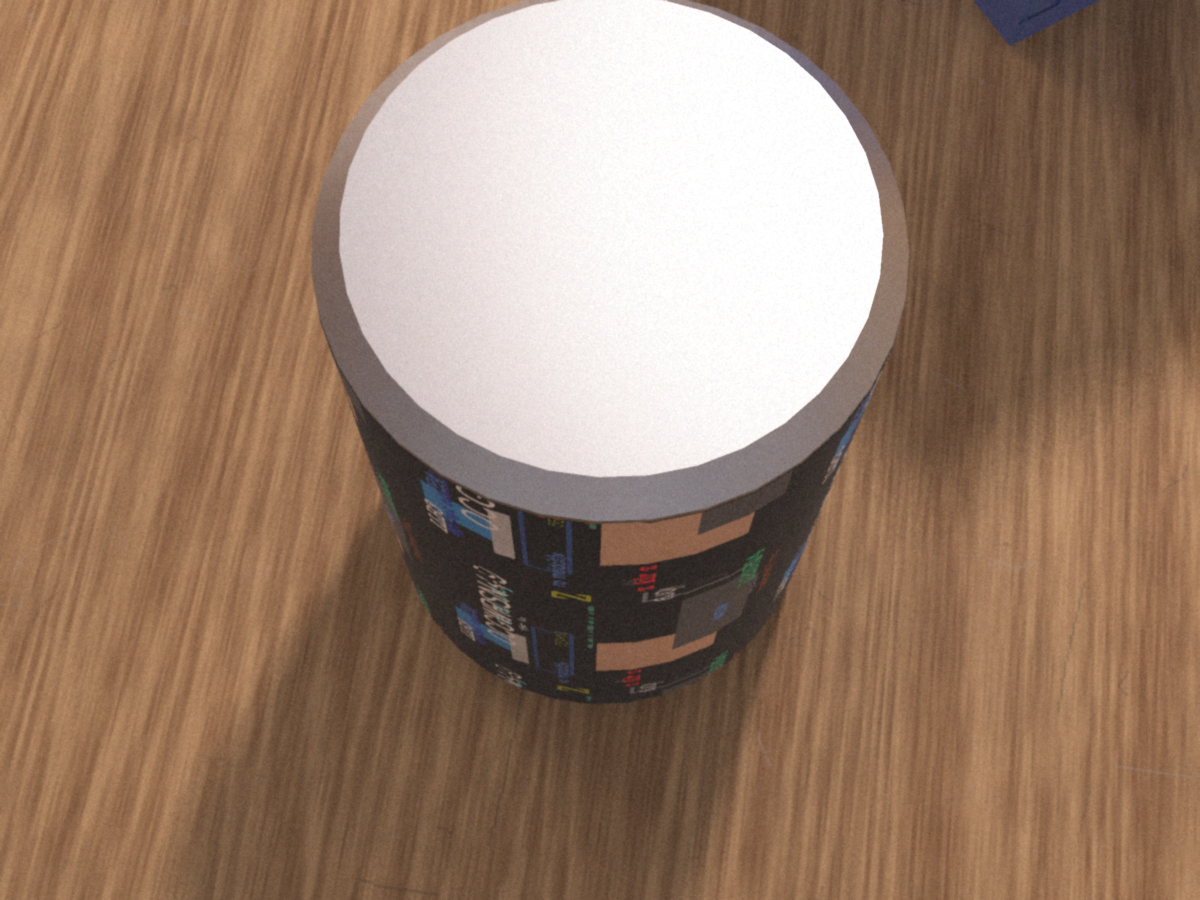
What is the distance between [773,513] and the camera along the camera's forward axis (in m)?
0.202

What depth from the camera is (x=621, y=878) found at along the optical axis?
273mm

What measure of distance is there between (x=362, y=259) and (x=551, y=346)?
2.5cm

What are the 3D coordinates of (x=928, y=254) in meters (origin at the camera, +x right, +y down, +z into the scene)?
(0.065, -0.039, 0.317)

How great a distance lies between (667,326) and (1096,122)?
0.578ft

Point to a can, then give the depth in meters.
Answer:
(607, 328), 0.189 meters

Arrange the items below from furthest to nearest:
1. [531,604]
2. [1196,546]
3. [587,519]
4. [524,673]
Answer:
1. [1196,546]
2. [524,673]
3. [531,604]
4. [587,519]

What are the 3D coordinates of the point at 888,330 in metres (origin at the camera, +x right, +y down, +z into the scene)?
(0.035, -0.014, 0.192)

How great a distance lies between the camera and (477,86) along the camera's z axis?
0.200 m

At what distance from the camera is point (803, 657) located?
28.7 cm

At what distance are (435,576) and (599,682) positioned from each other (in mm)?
38

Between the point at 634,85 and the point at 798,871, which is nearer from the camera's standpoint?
the point at 634,85

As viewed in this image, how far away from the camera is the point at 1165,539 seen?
0.971 feet

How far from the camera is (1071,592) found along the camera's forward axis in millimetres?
292

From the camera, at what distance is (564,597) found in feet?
0.710

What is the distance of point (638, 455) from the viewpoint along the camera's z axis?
0.600 ft

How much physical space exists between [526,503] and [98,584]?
0.446ft

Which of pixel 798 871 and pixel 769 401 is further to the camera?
pixel 798 871
